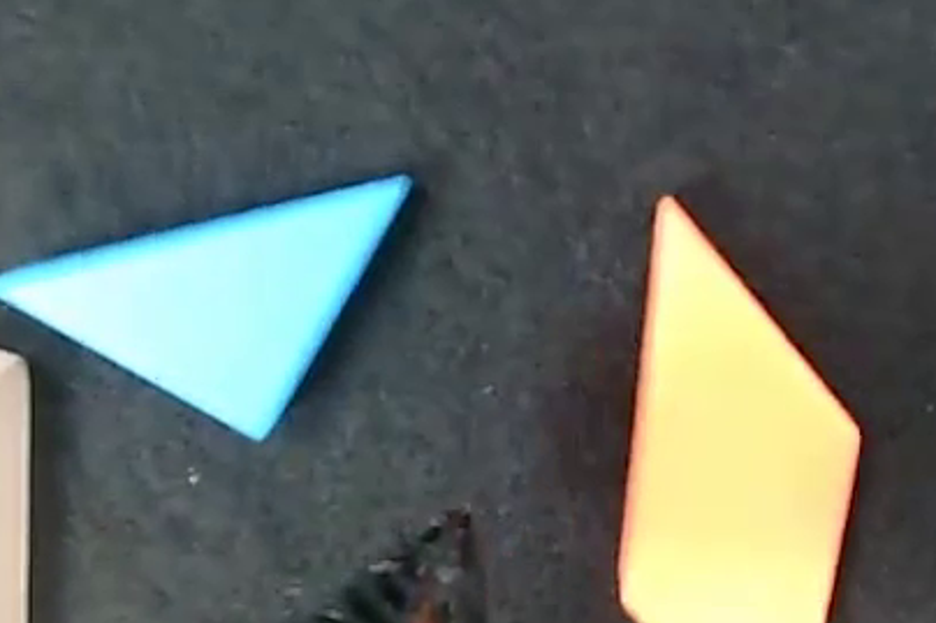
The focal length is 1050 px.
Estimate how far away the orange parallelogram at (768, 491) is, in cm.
13.0
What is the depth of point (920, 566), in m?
0.135
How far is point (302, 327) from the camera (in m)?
0.117
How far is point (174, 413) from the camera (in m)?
0.130
